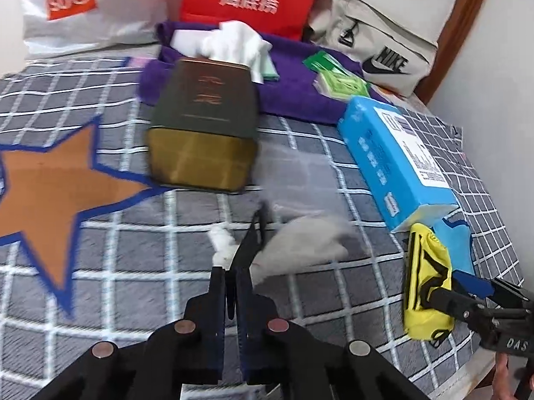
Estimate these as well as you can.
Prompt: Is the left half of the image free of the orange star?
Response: No

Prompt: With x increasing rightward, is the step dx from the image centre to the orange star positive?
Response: No

